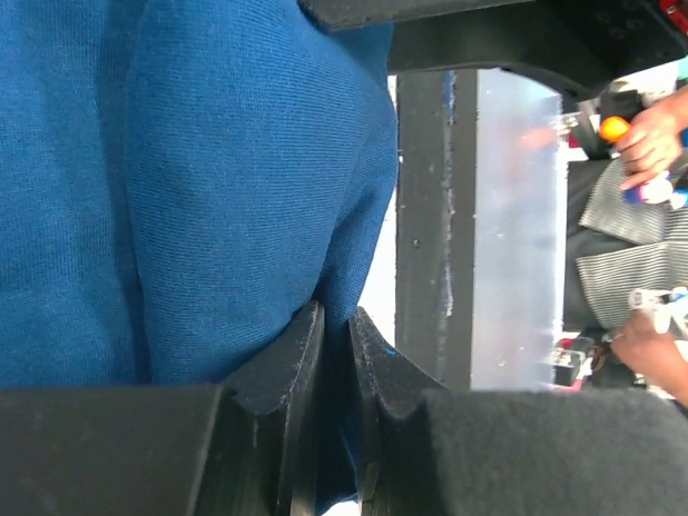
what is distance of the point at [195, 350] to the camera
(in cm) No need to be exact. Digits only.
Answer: 10
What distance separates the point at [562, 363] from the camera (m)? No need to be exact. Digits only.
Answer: 0.68
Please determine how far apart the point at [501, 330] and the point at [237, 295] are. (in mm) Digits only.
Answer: 370
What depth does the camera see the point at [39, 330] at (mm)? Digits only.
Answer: 100
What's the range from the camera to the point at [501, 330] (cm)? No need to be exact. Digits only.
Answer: 42
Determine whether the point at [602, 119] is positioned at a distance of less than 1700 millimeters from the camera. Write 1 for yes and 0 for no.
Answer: 1
